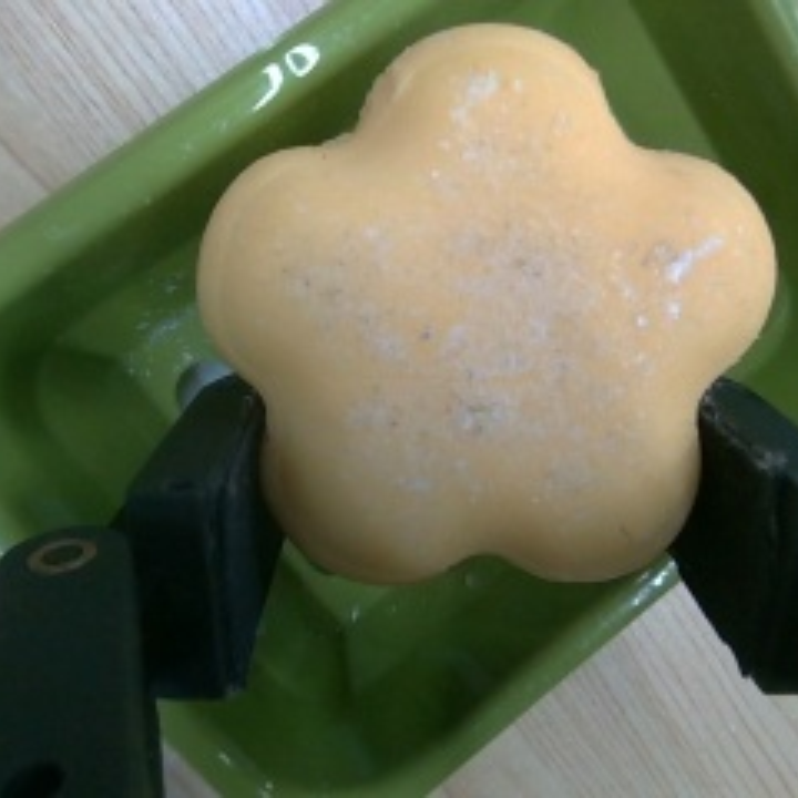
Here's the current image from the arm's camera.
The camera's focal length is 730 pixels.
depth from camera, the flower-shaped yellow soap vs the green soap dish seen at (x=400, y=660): closer
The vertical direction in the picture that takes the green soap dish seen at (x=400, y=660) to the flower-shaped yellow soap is up.
